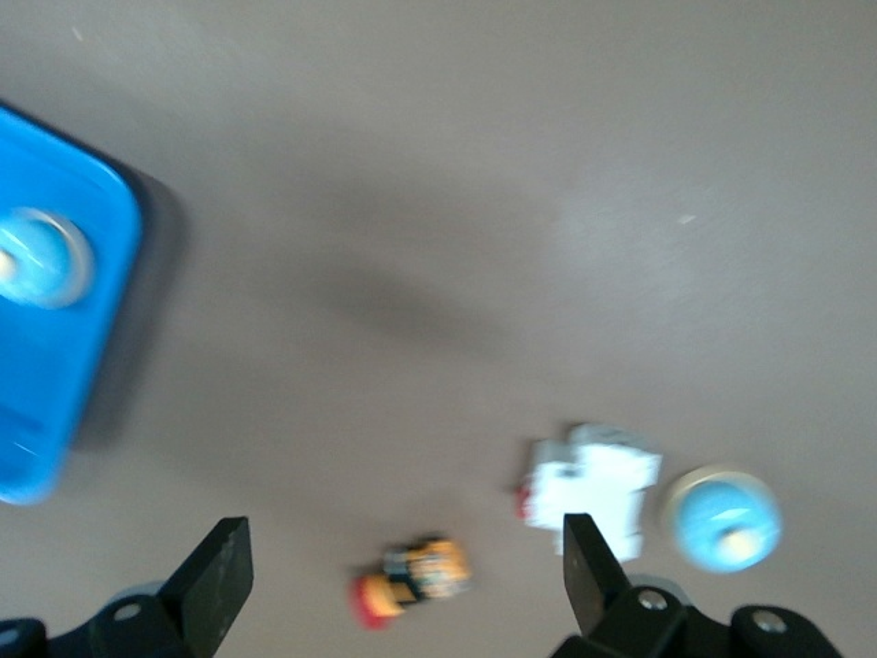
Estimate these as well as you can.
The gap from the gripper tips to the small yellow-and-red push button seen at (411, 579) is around 230 mm.
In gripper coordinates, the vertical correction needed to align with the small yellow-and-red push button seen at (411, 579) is 134 mm down.
